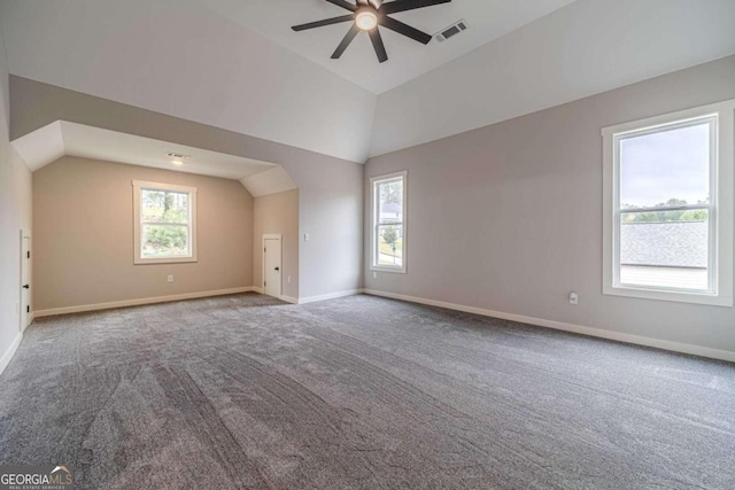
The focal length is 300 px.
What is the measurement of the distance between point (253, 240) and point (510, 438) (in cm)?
669

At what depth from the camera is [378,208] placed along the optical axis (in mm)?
6844

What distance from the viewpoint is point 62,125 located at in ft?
12.0

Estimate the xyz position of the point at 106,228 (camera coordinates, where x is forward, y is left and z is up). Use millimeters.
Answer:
(5367, 4724, 291)

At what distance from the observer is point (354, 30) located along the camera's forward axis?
305 centimetres

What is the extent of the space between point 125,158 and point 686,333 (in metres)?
8.47

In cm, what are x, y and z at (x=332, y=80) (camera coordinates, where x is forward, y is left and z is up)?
(481, 57, 266)

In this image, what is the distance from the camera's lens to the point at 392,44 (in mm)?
3918

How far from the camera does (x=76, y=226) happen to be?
5.08 metres

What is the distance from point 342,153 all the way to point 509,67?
3.41 meters

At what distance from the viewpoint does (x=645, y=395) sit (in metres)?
2.46

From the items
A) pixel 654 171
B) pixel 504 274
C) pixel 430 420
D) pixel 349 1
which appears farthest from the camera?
pixel 504 274

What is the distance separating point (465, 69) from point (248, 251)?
592cm

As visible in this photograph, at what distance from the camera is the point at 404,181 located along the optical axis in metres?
6.18

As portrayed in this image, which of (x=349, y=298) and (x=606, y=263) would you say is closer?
(x=606, y=263)

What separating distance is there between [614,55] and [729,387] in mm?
3557

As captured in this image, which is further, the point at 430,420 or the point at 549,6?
the point at 549,6

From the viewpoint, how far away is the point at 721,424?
2.08m

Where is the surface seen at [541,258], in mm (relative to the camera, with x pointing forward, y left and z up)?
(4383, -2569, -203)

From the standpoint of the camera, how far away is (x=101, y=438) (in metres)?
1.87

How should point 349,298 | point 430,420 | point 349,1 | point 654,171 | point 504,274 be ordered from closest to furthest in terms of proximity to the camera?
1. point 430,420
2. point 349,1
3. point 654,171
4. point 504,274
5. point 349,298

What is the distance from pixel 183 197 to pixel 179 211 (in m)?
0.31

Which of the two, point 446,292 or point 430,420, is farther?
point 446,292
